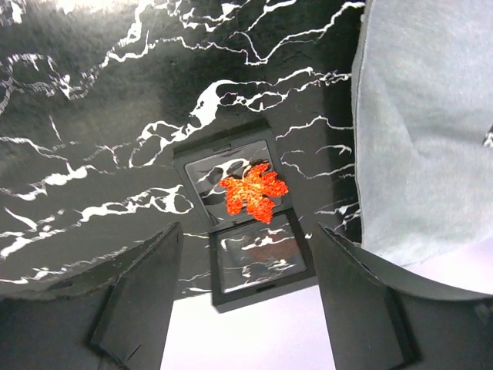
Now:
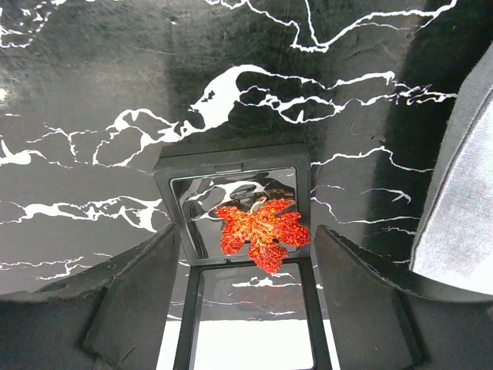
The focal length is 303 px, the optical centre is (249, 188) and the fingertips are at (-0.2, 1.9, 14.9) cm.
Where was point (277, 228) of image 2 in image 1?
[263, 185]
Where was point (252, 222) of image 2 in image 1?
[245, 185]
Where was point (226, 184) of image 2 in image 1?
[222, 164]
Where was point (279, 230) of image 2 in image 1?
[265, 187]
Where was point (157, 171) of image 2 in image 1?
[175, 160]
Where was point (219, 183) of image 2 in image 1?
[217, 163]
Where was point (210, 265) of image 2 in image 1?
[223, 229]
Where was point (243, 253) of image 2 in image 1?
[243, 213]
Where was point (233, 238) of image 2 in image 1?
[234, 200]
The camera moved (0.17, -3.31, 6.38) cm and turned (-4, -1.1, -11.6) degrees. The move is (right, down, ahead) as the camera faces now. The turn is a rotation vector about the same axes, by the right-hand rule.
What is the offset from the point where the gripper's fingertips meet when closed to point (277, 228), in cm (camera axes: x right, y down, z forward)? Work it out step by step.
In image 1: (263, 185)
Lens distortion: small
With the camera's turn undone = (263, 185) rotated by (4, 1.1, 11.6) degrees = (271, 167)
Shift in y = 167 - 228 = -61 px
Pixels from centre = 167 - 188 = -21 px
Depth = (focal length * move down - pixels from centre * move ahead) / shift = (303 * (-3.31) - (-21) * 6.38) / (-61) = (-1002.93 - (-133.98)) / (-61) = -868.95 / (-61) = 14.2 cm
Right of the camera = (x - centre x) * depth / focal length = (277 - 249) * 14.2 / 303 = 1.3 cm
Down from the camera = (y - centre y) * depth / focal length = (228 - 188) * 14.2 / 303 = 1.9 cm
From the fingertips = (right, down, depth) - fingertips = (1.3, 1.9, 14.2) - (-0.2, 1.9, 14.9) = (1.5, 0.0, -0.7) cm
Would closing now pinch that exact spot? yes
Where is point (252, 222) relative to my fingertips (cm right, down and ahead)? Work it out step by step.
In image 1: (245, 185)
Lens distortion: small
With the camera's turn undone = (245, 185) rotated by (4, 1.1, 11.6) degrees = (254, 164)
Shift in y = 164 - 222 = -58 px
Pixels from centre = 164 - 188 = -24 px
Depth = (focal length * move down - pixels from centre * move ahead) / shift = (303 * (-3.31) - (-24) * 6.38) / (-58) = (-1002.93 - (-153.12)) / (-58) = -849.81 / (-58) = 14.7 cm
Right of the camera = (x - centre x) * depth / focal length = (252 - 249) * 14.7 / 303 = 0.1 cm
Down from the camera = (y - centre y) * depth / focal length = (222 - 188) * 14.7 / 303 = 1.6 cm
From the fingertips = (right, down, depth) - fingertips = (0.1, 1.6, 14.7) - (-0.2, 1.9, 14.9) = (0.3, -0.3, -0.2) cm
Would closing now pinch that exact spot? yes
